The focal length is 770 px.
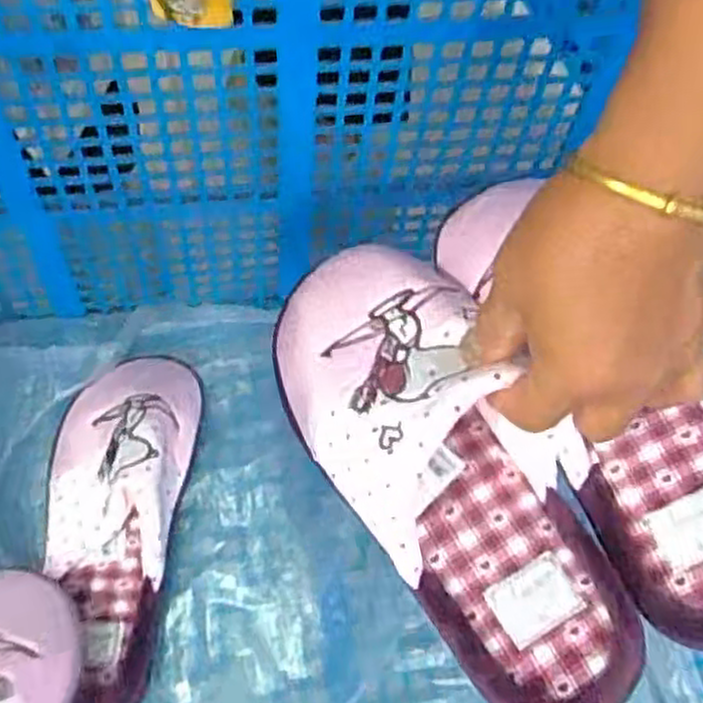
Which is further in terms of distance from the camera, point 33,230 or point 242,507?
point 242,507

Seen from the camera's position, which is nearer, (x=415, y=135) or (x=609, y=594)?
(x=609, y=594)

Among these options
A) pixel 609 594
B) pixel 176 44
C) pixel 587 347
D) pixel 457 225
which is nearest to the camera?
pixel 587 347

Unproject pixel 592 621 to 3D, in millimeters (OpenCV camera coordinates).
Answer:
(100, 111, 332)

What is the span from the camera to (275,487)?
0.567m

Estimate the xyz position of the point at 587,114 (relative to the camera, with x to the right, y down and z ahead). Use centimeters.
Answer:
(14.9, -15.1, 47.8)

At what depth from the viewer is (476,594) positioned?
1.126ft

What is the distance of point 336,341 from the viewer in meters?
0.388

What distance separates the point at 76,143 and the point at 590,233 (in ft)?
1.019

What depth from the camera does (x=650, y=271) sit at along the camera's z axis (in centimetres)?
27.6

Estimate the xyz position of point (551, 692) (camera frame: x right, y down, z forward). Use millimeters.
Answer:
(80, 135, 323)

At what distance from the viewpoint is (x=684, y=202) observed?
0.256 m

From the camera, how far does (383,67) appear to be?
1.388ft

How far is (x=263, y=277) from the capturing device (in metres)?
0.586

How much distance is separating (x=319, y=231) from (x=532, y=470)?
254 mm

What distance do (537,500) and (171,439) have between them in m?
0.276

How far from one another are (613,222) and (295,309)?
0.186m

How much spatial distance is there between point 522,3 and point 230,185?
209 millimetres

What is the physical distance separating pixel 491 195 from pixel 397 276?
0.247ft

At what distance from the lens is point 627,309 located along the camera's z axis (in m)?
0.277

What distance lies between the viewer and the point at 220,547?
549mm

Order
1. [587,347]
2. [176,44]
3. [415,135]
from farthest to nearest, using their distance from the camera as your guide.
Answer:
[415,135] > [176,44] > [587,347]

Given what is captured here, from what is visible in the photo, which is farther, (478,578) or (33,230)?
(33,230)
